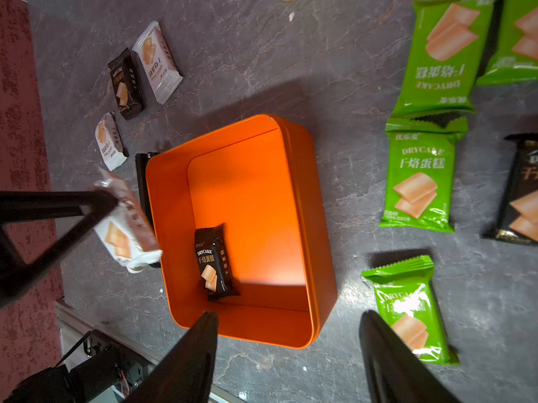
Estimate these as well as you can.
how do i move the hand so it points straight at the glossy green cookie packet at column 452, row 24, left/right and up/down
(in inches) Tell me briefly.
Jog 4.4 in right and 4.6 in up.

lateral/vertical alignment correction for the black packet at column 125, row 80
(in inches) Tell me briefly.
The move is 9.5 in left and 3.2 in up.

What forward distance along the approach axis separates the fingertips from the black packet at column 125, row 80? (in inches) Tell me briefly.
It's 12.2 in.

How far in the gripper's pointing direction does the glossy green cookie packet at column 452, row 24 lie beyond the fingertips? (in inches) Use a full sentence.
The glossy green cookie packet at column 452, row 24 is 4.9 in ahead.

